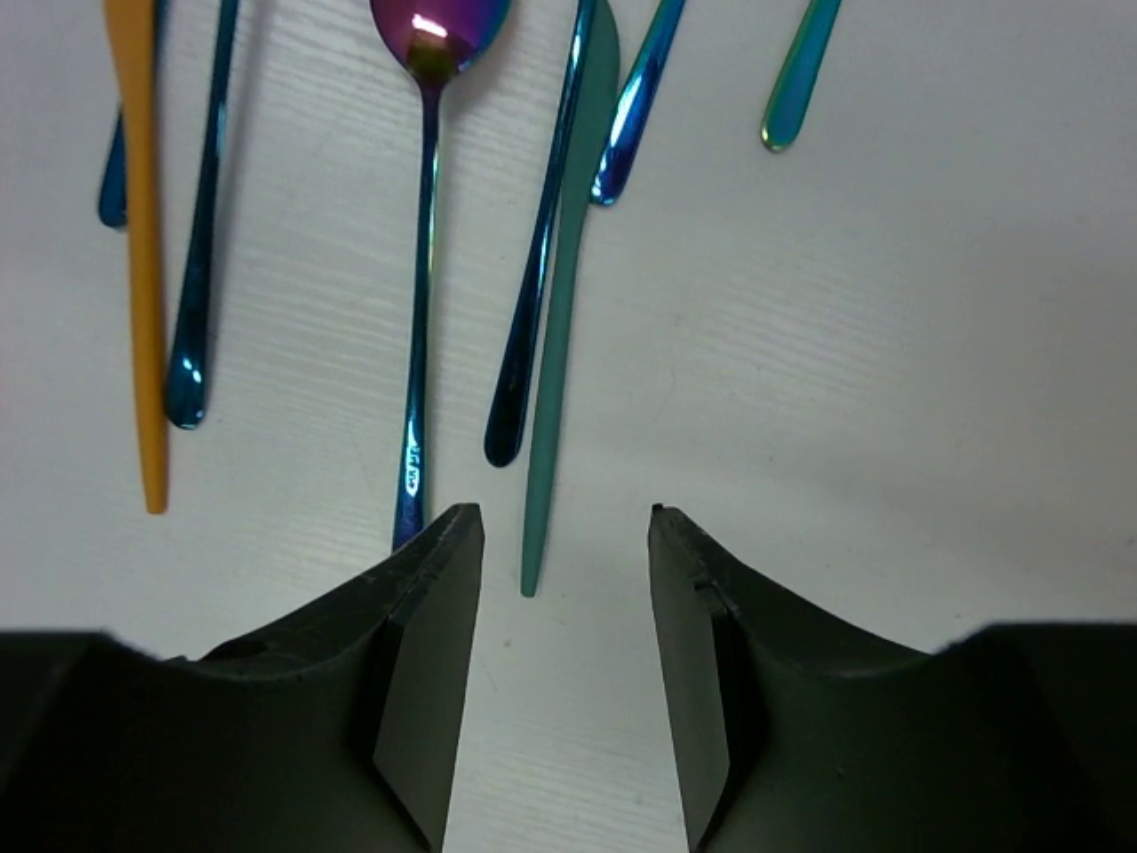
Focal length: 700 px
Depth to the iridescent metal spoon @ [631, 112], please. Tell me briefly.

Approximately 8.1 inches.

